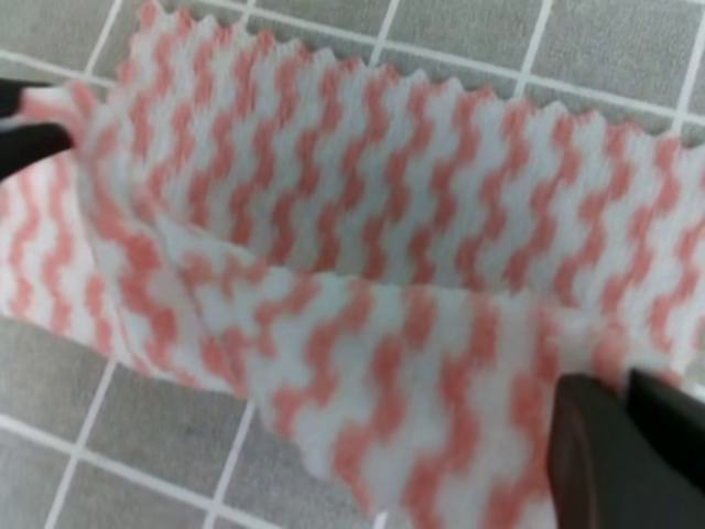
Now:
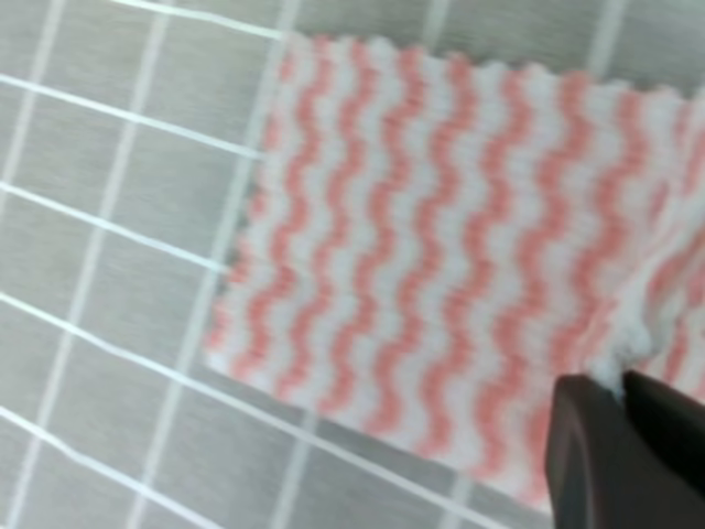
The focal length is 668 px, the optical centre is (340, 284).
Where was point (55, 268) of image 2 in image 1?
out of view
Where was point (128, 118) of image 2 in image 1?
out of view
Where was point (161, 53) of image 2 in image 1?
out of view
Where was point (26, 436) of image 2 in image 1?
out of view
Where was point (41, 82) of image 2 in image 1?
out of view
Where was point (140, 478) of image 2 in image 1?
out of view
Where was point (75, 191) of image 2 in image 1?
out of view
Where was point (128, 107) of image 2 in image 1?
out of view
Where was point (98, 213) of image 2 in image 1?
out of view
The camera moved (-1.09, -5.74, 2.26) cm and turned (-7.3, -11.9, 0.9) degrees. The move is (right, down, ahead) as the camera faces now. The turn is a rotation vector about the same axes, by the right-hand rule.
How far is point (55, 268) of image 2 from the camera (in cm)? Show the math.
Same point in image 1: out of view, so can't triangulate
Estimated depth ≈ 24.2 cm
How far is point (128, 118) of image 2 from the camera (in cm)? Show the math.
Same point in image 1: out of view, so can't triangulate
Estimated depth ≈ 23.4 cm
